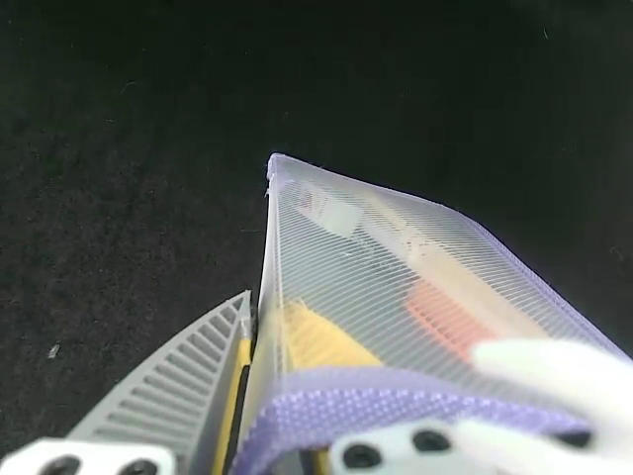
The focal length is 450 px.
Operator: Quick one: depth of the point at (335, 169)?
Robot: 29.0 cm
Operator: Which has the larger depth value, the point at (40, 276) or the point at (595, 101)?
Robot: The point at (595, 101)
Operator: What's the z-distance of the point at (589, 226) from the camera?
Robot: 30.6 cm
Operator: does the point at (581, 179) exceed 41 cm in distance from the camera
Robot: No
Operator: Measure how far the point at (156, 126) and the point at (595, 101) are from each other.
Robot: 29.8 cm
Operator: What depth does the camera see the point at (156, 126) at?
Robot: 27.9 cm
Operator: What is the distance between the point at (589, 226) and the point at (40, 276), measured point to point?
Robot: 35.4 cm
